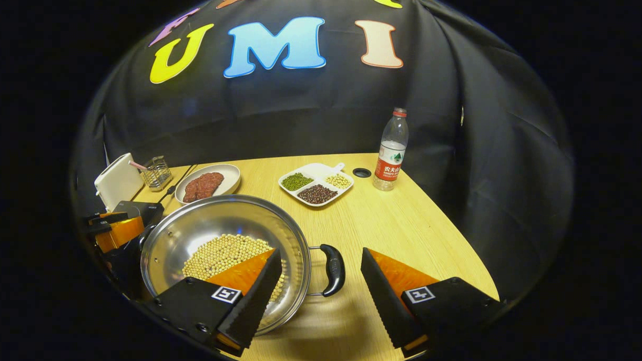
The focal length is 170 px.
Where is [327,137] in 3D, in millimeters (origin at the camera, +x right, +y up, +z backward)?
(25, 175, -592)

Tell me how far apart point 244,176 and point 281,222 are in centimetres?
31.6

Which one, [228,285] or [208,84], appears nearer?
[228,285]

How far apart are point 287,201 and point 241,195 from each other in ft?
0.42

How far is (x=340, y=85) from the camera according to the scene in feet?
1.61

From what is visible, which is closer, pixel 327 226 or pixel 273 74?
pixel 327 226

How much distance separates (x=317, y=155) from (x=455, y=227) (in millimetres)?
506

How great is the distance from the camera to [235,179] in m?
0.44

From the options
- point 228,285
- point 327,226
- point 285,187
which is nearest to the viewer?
point 228,285

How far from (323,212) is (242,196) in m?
0.17

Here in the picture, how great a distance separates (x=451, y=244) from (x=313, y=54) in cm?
70.6

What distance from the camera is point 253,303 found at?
66 mm

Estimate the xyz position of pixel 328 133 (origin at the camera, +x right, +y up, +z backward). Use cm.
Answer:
(2.8, 19.1, -58.4)

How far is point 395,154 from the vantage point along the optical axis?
34.3cm

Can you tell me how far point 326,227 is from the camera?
302 millimetres

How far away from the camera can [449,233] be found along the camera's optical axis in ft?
0.84

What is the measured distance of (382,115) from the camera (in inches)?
21.88

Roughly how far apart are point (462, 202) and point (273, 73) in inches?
35.00

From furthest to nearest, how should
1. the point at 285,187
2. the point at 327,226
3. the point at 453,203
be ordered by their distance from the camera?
the point at 453,203 > the point at 285,187 > the point at 327,226

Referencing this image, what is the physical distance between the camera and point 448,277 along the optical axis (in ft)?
0.56

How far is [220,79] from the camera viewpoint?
16.22 inches

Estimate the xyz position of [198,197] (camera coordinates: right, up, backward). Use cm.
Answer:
(-30.7, -4.7, -34.0)
